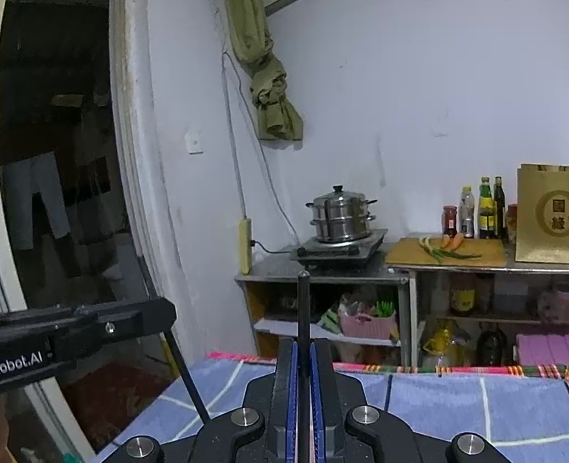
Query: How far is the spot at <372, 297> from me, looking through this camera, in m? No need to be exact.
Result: 1.3 m
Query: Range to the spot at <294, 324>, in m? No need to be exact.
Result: 1.5 m
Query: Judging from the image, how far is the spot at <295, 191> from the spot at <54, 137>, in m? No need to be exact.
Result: 2.2 m
